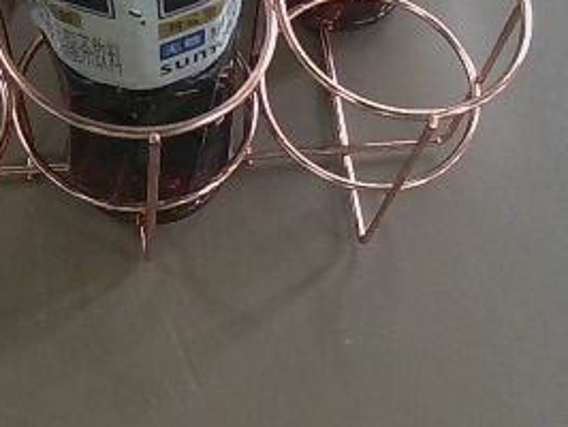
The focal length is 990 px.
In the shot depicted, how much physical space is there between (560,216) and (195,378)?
0.18 metres

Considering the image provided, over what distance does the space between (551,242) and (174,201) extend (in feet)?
0.57

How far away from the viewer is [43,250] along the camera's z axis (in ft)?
1.31

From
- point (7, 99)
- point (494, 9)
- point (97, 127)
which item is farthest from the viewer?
point (494, 9)

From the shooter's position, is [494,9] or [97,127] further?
[494,9]

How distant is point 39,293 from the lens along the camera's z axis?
1.294 feet

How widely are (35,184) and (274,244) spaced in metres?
0.10

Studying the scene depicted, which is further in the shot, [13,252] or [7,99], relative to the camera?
[13,252]

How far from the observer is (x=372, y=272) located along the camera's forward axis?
41.7 cm

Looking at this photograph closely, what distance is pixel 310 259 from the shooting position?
0.41 metres

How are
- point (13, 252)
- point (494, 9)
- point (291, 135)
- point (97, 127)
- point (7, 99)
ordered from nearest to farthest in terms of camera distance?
point (97, 127)
point (7, 99)
point (13, 252)
point (291, 135)
point (494, 9)

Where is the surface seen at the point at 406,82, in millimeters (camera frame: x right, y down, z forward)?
(56, -60, 454)

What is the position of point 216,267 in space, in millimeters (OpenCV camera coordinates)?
(-27, 22, 408)

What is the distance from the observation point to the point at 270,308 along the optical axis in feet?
1.33

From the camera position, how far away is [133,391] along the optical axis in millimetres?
384

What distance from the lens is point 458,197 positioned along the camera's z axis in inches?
17.15

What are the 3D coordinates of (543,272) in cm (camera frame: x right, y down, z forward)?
(11.3, 2.6, 42.8)

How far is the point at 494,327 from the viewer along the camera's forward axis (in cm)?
41.5

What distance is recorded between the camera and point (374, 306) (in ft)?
1.35

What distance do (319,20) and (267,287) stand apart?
126mm

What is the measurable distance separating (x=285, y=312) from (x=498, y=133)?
0.435ft

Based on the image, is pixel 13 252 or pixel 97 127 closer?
pixel 97 127

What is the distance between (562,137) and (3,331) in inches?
10.18
